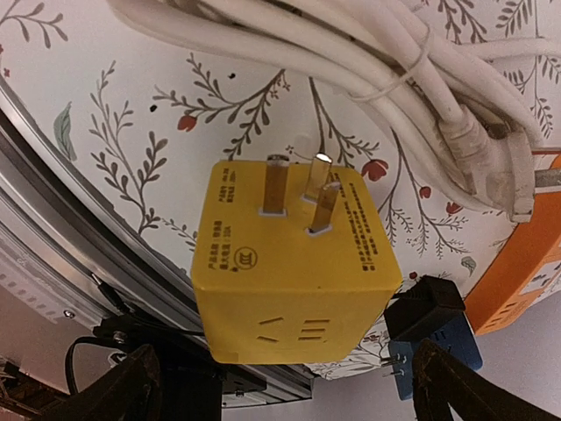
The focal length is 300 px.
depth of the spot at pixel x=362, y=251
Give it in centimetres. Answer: 8.6 cm
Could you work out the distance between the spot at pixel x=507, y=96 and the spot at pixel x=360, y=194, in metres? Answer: 0.064 m
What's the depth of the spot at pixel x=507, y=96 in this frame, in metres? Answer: 0.074 m
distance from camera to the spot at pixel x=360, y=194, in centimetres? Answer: 10.7 cm
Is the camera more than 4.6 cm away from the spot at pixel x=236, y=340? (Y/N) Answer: Y
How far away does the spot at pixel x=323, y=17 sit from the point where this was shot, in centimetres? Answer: 6.2 cm
